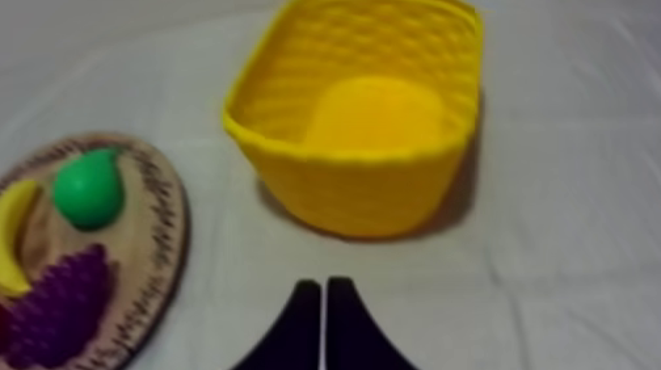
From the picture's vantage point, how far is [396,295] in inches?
14.56

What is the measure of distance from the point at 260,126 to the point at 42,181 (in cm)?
27.4

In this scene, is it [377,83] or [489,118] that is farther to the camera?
[377,83]

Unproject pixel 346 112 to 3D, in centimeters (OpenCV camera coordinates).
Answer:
(1.6, -7.1, 49.4)

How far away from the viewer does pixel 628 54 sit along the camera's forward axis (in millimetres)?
513

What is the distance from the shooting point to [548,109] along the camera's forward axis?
470mm

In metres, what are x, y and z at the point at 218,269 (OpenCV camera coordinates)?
(-0.091, 0.069, 0.404)

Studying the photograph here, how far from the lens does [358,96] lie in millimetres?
506

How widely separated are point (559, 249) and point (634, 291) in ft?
0.234

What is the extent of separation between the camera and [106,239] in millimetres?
436

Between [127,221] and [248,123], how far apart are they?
151 millimetres

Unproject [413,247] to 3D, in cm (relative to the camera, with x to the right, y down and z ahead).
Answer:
(6.5, 4.9, 39.4)

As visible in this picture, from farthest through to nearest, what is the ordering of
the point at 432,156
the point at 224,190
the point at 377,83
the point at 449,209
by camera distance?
the point at 377,83, the point at 224,190, the point at 449,209, the point at 432,156

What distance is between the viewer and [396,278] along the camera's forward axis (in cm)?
37.9

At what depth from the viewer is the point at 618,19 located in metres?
0.562

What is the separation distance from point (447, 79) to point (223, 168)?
22.9cm

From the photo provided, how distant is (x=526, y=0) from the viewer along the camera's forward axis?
0.603 m

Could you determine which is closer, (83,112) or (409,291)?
(409,291)

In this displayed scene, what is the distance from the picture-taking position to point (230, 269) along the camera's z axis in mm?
403

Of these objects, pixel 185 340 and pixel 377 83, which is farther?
pixel 377 83

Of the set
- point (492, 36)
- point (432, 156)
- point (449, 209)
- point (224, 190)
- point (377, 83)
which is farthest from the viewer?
point (492, 36)

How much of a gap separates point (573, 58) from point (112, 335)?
539 millimetres

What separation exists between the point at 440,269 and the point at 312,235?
0.348ft
